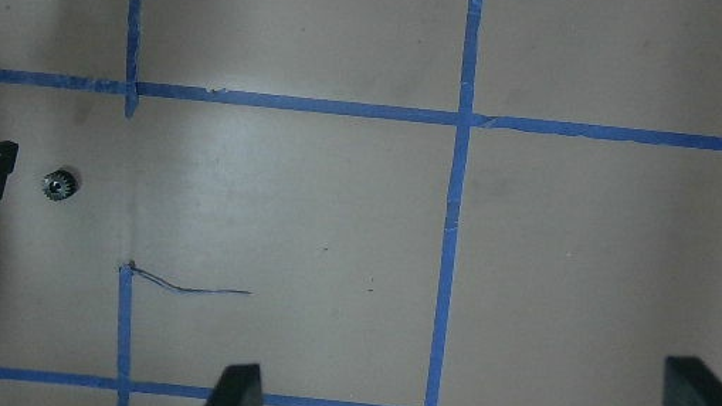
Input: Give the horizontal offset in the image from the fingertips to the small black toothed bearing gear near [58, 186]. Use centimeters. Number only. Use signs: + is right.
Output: -27.8
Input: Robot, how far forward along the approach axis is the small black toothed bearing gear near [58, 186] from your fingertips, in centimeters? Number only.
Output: 33.6
